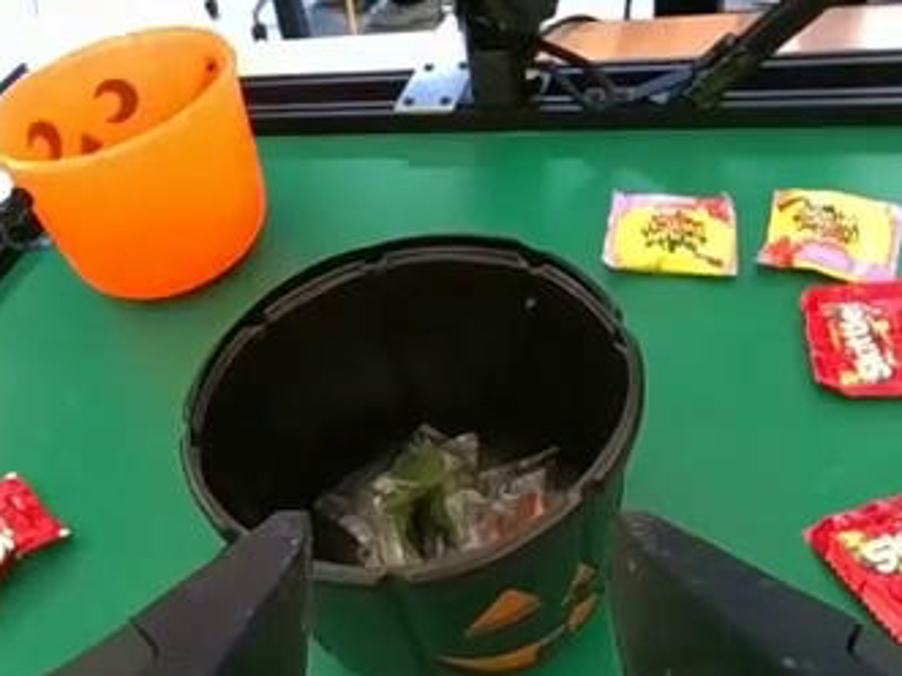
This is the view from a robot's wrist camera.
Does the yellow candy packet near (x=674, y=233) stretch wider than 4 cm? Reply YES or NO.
YES.

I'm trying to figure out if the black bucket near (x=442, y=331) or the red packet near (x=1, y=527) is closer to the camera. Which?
black bucket

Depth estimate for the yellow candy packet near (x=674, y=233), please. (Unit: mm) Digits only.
546

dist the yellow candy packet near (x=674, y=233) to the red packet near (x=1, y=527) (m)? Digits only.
0.439

